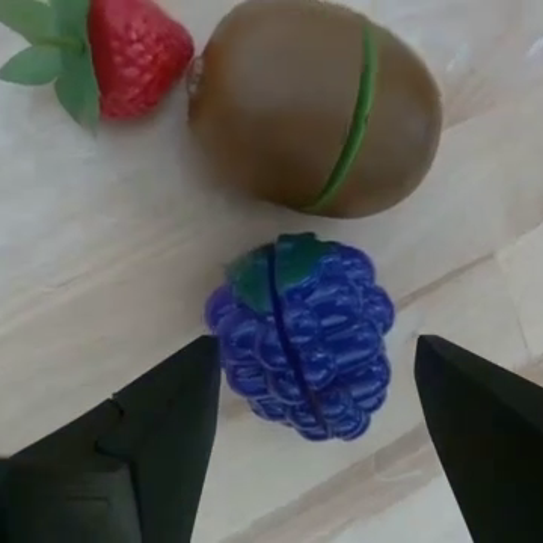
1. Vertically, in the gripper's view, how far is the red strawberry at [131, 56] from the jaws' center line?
Nudge it 0.065 meters up.
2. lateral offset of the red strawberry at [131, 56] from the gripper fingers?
Best guess: 0.044 meters to the left.
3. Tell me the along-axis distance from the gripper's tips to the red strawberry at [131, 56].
Still 0.025 meters.
